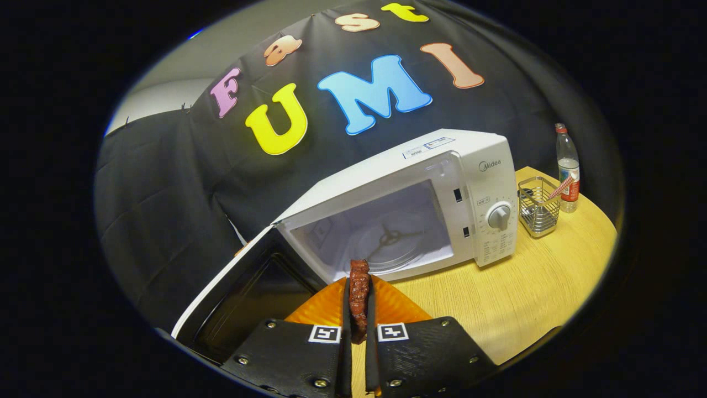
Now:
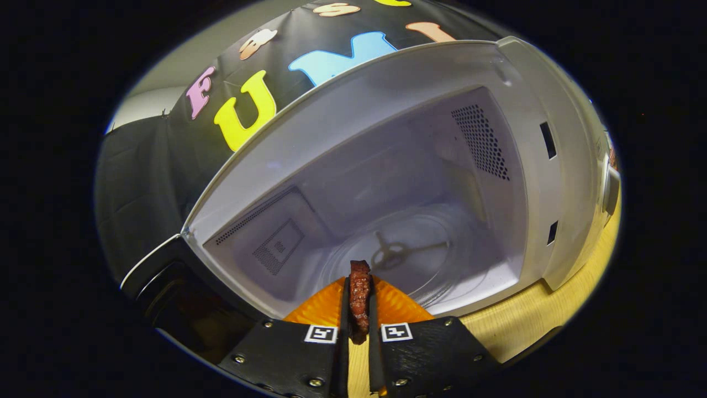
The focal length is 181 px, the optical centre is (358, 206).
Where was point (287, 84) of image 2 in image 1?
[316, 99]
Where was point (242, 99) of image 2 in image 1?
[274, 108]
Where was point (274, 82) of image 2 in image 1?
[303, 95]
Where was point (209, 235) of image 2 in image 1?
[299, 224]
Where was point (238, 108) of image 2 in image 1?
[270, 115]
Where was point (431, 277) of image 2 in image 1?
[411, 248]
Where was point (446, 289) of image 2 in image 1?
[417, 254]
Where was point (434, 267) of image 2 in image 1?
[413, 243]
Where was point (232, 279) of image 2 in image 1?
[307, 248]
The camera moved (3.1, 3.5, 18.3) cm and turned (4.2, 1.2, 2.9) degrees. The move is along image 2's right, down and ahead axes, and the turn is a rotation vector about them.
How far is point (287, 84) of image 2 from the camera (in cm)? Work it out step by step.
In image 1: (316, 99)
Lens distortion: too large to triangulate
Depth ≈ 40.3 cm
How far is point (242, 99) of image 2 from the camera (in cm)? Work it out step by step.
In image 1: (274, 108)
Lens distortion: too large to triangulate
Depth ≈ 44.0 cm
